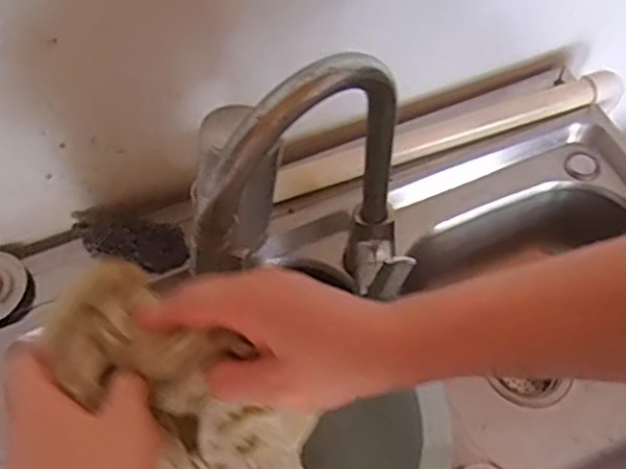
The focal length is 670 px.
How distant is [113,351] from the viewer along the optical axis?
0.355 metres

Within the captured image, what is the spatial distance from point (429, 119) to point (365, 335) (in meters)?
0.514

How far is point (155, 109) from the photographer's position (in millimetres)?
643

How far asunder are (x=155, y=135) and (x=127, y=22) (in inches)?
5.26

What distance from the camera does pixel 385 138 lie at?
54.2 cm

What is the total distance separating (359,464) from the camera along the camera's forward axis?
0.750 metres

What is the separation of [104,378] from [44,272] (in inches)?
17.22

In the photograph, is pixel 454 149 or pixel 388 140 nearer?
pixel 388 140

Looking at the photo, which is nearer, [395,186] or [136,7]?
[136,7]

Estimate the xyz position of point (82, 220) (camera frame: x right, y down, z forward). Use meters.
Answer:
(-0.255, -0.015, 0.739)

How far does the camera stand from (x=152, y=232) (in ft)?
2.345

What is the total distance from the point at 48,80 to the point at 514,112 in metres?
0.519

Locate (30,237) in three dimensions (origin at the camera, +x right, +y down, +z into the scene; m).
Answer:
(-0.308, 0.004, 0.732)

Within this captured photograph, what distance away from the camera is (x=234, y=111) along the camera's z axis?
1.510 feet

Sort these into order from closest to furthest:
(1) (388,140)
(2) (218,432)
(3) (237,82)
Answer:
(2) (218,432), (1) (388,140), (3) (237,82)

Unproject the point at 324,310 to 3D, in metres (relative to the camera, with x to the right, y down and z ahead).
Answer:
(0.006, 0.039, 0.339)

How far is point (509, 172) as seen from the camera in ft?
2.565

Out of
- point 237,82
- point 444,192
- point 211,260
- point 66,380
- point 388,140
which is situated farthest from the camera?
point 444,192

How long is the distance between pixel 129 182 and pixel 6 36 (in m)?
0.217

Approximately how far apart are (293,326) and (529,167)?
537mm

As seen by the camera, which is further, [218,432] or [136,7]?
[136,7]

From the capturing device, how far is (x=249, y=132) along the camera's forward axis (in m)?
0.401

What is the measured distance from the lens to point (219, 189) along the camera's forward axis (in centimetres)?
41.2
